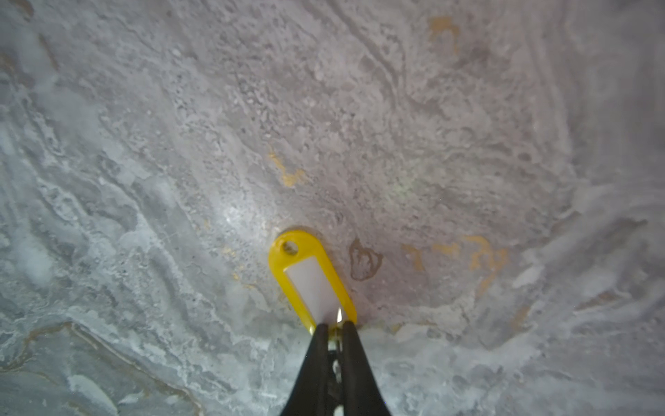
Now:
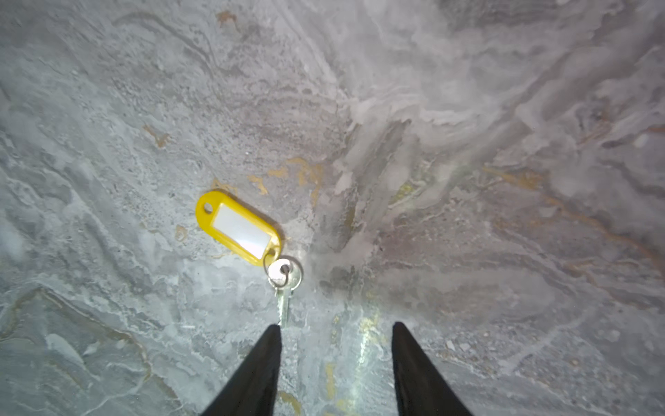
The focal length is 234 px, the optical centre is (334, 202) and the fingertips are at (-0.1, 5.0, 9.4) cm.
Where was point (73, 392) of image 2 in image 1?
out of view
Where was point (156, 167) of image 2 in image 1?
[274, 210]
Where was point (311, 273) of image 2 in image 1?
[447, 366]
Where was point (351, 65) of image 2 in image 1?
[600, 136]
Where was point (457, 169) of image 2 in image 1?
out of view
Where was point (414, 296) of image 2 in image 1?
[561, 407]
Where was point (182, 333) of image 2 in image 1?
[258, 400]
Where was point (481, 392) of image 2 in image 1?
out of view
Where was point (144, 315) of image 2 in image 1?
[212, 375]
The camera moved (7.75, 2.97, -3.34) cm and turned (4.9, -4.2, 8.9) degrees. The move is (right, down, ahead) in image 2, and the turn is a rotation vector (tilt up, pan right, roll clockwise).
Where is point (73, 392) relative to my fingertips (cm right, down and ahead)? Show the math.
Match in image 1: out of view, so can't triangulate
Estimated depth ~ 15.9 cm
Right of the camera ~ -17.8 cm
Down from the camera ~ 12.1 cm
From the fingertips = (right, down, depth) - fingertips = (-17.8, 12.1, 15.9) - (-0.1, 5.0, 9.4) = (-17.7, 7.1, 6.5) cm
Between the fingers? no
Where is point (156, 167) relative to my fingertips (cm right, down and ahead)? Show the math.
Match in image 1: (274, 210)
Lens distortion: small
Corrected for the turn = (274, 210) rotated by (-4.9, 4.2, -8.9) degrees = (295, 238)
Parallax in x = 295 - 156 = 139 px
Pixels from centre = 295 - 334 = -39 px
Depth = (focal length * move right - pixels from centre * move ahead) / parallax = (234 * 7.75 - (-39) * (-3.34)) / 139 = (1813.5 - 130.26) / 139 = 1683.24 / 139 = 12.1 cm
Right of the camera = (x - centre x) * depth / focal length = (156 - 334) * 12.1 / 234 = -9.2 cm
Down from the camera = (y - centre y) * depth / focal length = (167 - 202) * 12.1 / 234 = -1.8 cm
From the fingertips = (right, down, depth) - fingertips = (-9.2, -1.8, 12.1) - (-0.1, 5.0, 9.4) = (-9.1, -6.8, 2.7) cm
Between the fingers? no
